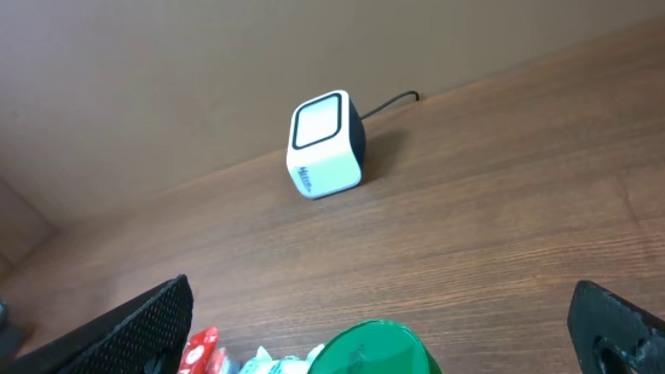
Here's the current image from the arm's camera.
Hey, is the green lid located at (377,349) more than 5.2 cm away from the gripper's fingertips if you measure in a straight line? yes
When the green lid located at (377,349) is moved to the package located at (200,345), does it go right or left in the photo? left
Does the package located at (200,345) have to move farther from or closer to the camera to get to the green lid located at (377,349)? closer
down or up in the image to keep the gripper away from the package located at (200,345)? up
